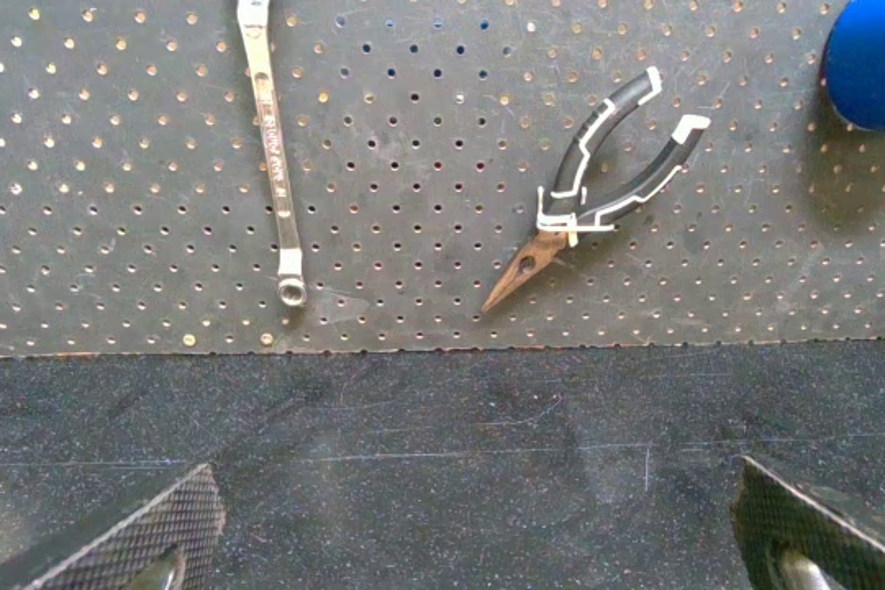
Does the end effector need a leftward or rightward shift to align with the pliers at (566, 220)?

Right for the pliers at (566, 220).

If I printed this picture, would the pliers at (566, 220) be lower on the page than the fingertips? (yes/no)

No.

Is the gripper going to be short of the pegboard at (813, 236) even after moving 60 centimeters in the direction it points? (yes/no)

no

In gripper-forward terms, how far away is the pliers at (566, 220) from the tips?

23 centimeters forward.

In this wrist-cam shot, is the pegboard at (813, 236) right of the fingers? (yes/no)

yes

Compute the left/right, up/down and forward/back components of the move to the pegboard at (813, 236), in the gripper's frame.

The gripper should go 22 centimeters right, 5 centimeters down and 29 centimeters forward.

